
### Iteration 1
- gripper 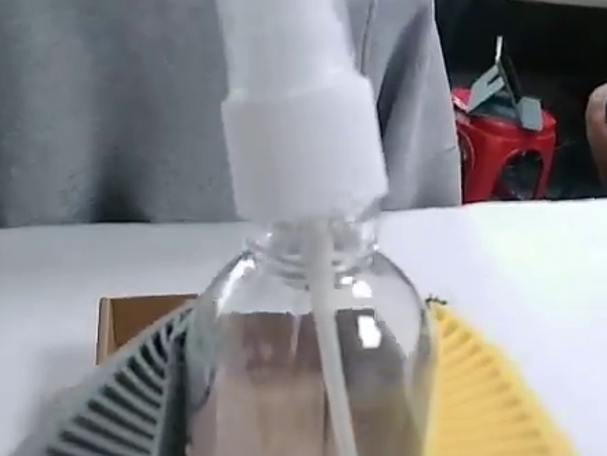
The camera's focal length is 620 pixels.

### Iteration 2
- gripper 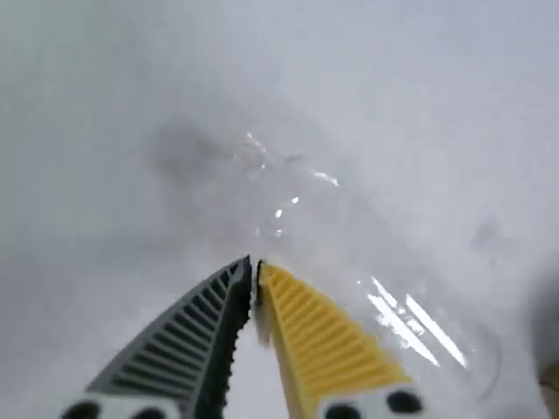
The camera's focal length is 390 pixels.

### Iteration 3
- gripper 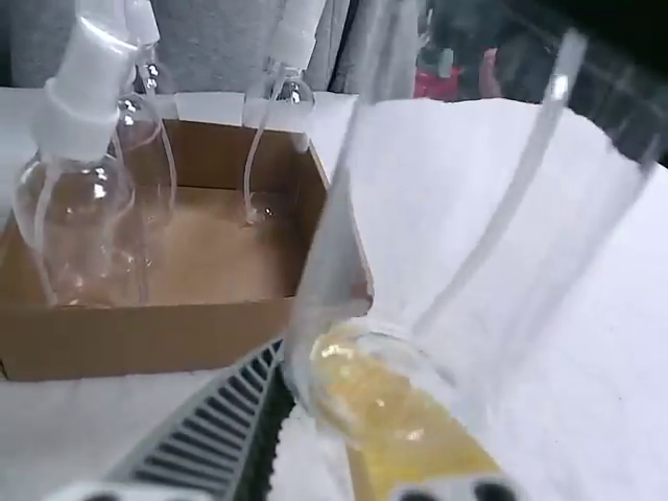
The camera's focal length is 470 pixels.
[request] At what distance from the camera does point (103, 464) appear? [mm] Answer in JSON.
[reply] {"result_mm": 186}
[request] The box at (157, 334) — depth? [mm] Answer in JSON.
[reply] {"result_mm": 205}
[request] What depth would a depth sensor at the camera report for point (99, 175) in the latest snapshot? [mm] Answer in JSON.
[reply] {"result_mm": 160}
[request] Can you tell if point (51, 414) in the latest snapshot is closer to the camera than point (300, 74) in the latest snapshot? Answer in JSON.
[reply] {"result": true}
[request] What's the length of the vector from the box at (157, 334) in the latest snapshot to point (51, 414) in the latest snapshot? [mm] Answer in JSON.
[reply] {"result_mm": 52}
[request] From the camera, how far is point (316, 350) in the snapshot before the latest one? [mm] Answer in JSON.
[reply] {"result_mm": 94}
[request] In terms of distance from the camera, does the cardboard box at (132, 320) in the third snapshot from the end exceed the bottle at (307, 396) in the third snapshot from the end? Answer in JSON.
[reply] {"result": true}
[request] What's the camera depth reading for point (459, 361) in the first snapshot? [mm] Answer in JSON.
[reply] {"result_mm": 99}
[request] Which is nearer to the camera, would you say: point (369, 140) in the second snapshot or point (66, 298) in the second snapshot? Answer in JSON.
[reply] {"result": "point (66, 298) in the second snapshot"}
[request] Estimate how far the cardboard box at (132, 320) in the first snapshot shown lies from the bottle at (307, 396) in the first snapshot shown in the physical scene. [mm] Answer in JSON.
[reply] {"result_mm": 254}
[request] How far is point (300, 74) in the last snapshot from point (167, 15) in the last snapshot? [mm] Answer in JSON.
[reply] {"result_mm": 183}
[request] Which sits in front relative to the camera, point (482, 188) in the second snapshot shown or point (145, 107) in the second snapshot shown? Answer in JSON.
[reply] {"result": "point (145, 107) in the second snapshot shown"}
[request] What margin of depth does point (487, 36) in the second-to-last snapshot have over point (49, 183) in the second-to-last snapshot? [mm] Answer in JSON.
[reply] {"result_mm": 51}
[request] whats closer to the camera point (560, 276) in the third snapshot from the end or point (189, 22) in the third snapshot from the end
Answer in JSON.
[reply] {"result": "point (189, 22) in the third snapshot from the end"}
